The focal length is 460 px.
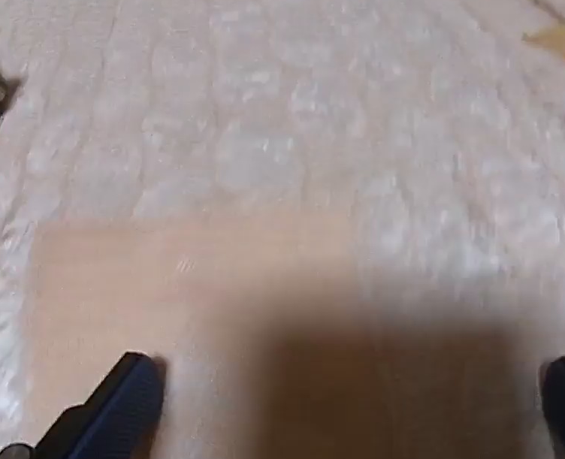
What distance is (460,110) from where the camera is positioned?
155 millimetres

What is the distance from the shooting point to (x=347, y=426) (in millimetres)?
102

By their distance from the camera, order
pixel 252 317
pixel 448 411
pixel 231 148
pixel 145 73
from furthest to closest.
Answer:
1. pixel 145 73
2. pixel 231 148
3. pixel 252 317
4. pixel 448 411

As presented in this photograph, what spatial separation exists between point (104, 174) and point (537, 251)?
0.15 metres

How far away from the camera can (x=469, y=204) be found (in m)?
0.13

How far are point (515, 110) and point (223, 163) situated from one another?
0.11 m

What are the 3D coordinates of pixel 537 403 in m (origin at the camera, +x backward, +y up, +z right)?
(-0.097, -0.044, 0.063)

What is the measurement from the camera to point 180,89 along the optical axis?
179 mm

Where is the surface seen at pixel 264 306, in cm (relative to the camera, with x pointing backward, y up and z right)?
(-12.2, -2.0, -0.5)

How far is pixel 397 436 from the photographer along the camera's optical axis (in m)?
0.10

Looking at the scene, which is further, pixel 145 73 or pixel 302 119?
pixel 145 73

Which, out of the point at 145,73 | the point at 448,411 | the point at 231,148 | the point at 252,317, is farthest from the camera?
the point at 145,73

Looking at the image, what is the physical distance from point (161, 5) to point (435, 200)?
184mm

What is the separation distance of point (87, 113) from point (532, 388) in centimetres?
18.9

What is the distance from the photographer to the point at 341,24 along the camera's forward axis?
0.633 feet

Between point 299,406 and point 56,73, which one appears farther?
point 56,73

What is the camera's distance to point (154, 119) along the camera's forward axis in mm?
170

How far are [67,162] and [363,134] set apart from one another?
0.367 feet

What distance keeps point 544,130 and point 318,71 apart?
3.56 inches

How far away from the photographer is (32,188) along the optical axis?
15.8cm

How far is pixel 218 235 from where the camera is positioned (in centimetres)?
13.6

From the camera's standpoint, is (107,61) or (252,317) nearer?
(252,317)

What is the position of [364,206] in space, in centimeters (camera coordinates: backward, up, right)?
(-13.6, 0.7, 2.4)
